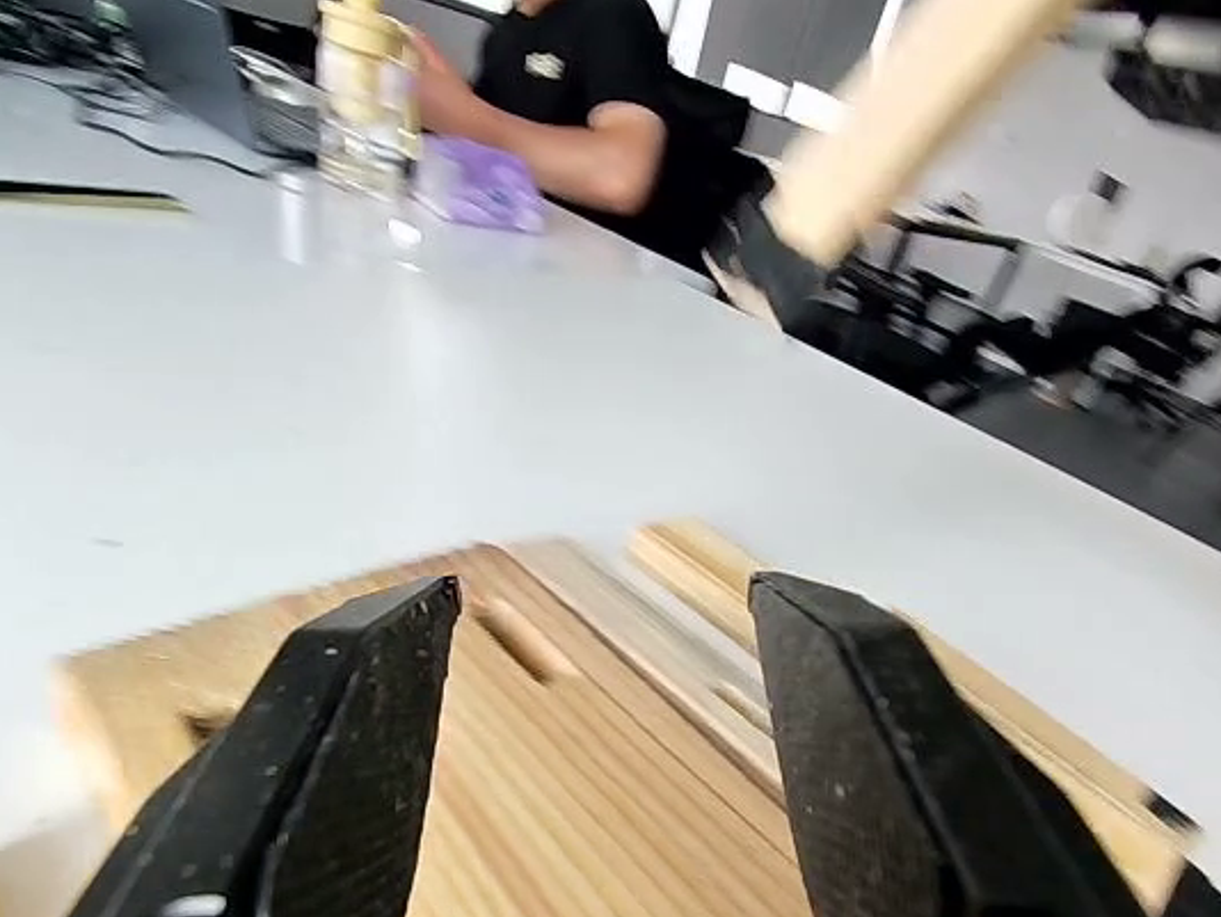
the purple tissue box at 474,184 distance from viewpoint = 74.3 centimetres
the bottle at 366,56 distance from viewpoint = 66.7 centimetres
